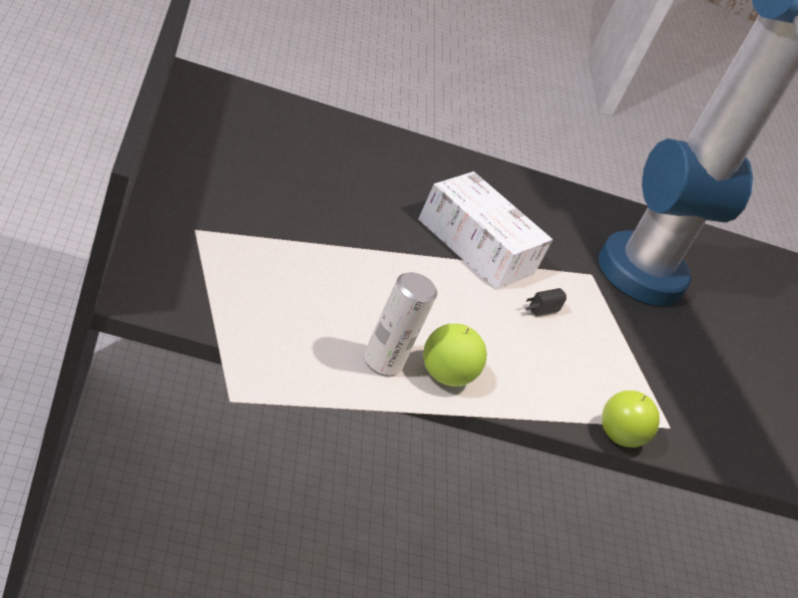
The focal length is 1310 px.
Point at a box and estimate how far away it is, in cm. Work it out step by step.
Location: (485, 229)
Endpoints: (433, 186), (534, 273)
Span in pixels = sqrt((534 - 433)**2 + (273 - 186)**2) = 133 px
Real span ~ 19.5 cm
Depth = focal length * real span / span in pixels = 1310 * 19.5 / 133 = 192.1 cm
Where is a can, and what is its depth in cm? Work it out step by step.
Location: (400, 323)
Endpoints: (377, 372), (422, 275)
Span in pixels = sqrt((422 - 377)**2 + (372 - 275)**2) = 107 px
Real span ~ 13.9 cm
Depth = focal length * real span / span in pixels = 1310 * 13.9 / 107 = 170.2 cm
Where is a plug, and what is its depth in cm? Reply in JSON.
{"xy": [547, 301], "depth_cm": 183.7}
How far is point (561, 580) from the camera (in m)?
2.464
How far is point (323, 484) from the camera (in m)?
2.440
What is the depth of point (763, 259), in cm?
220.1
